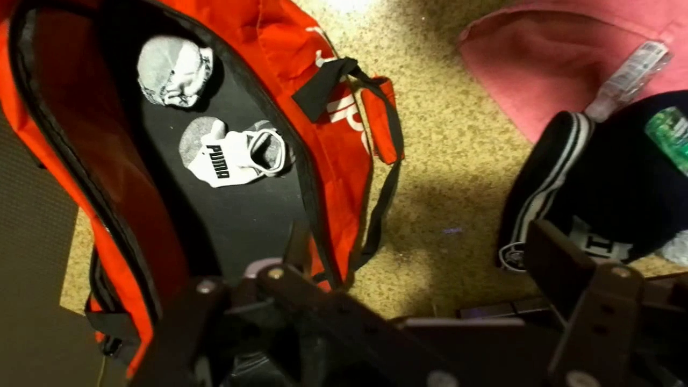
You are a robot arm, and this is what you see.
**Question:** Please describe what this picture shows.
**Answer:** An open duffel bag with socks inside lies on a speckled tan surface, with a dark knit hat, pink fabric and a clear plastic item to the right and dark gripper parts along the bottom edge.

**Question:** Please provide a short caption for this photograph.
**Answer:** Socks in an open bag beside a dark hat and pink fabric.

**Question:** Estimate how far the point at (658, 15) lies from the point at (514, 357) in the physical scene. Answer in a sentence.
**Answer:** The actual distance between the point at (514, 357) and the point at (658, 15) is close to 52.1 cm.

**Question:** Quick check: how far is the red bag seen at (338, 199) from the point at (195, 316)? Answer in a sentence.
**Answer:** Taking depth into account, the red bag seen at (338, 199) and the point at (195, 316) are 35.6 cm apart.

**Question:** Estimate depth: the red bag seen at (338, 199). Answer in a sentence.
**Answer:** By my estimate, the red bag seen at (338, 199) is 45.0 cm from the camera.

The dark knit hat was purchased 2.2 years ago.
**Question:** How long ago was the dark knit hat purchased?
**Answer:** 2.2 years ago

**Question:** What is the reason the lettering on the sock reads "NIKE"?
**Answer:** The lettering reads "PUMA", not "NIKE".

